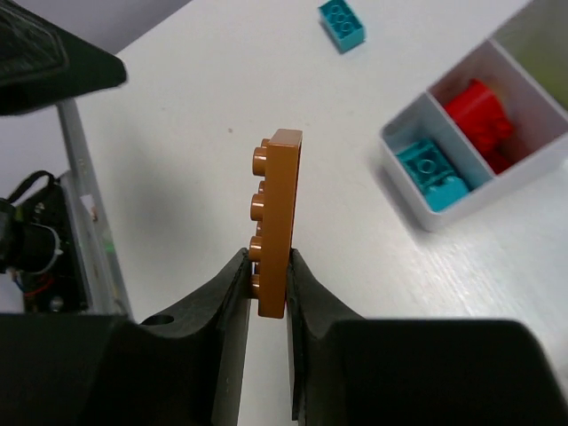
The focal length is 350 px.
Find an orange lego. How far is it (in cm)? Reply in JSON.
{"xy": [277, 155], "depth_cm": 10.4}
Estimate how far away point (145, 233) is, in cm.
44.5
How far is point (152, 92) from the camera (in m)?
0.510
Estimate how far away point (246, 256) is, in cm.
13.2
